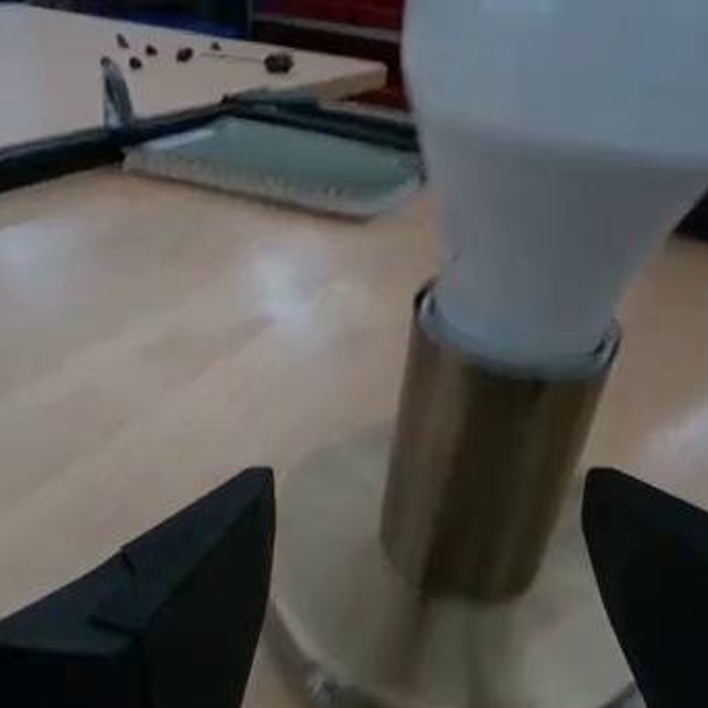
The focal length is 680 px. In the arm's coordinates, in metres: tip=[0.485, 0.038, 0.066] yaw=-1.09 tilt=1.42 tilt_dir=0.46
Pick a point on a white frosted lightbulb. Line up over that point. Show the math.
White frosted lightbulb: pixel (590, 146)
Going straight down, the gripper lands at: (383, 694)
Error right in the picture ≈ 0.014 m
Error up in the picture ≈ 0.011 m
Picture right, in the arm's axes = (cos(yaw), sin(yaw)) = (cos(-1.09), sin(-1.09)) = (0.462, -0.887)
Picture up, in the arm's axes = (-sin(yaw), cos(yaw)) = (0.887, 0.462)
Move = error right × picture right + error up × picture up = 0.014 × (0.462, -0.887) + 0.011 × (0.887, 0.462) = (0.016, -0.007) m
New position = tip + move = (0.485, 0.038) + (0.016, -0.007) = (0.501, 0.031) m
Distance to move = √(0.016² + (-0.007)²) = 0.017 m
Lined up already (within 0.02 m)? 0.017 < 0.02, so yes
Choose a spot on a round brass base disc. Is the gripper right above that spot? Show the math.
Round brass base disc: pixel (445, 655)
Going straight down, the gripper lands at: (383, 694)
Error right in the picture ≈ 0.013 m
Error up in the picture ≈ 0.010 m
Picture right, in the arm's axes = (cos(yaw), sin(yaw)) = (cos(-1.09), sin(-1.09)) = (0.462, -0.887)
Picture up, in the arm's axes = (-sin(yaw), cos(yaw)) = (0.887, 0.462)
Move = error right × picture right + error up × picture up = 0.013 × (0.462, -0.887) + 0.010 × (0.887, 0.462) = (0.015, -0.007) m
New position = tip + move = (0.485, 0.038) + (0.015, -0.007) = (0.500, 0.031) m
Distance to move = √(0.015² + (-0.007)²) = 0.017 m
Lined up (within 0.02 m)? 0.017 < 0.02, so yes
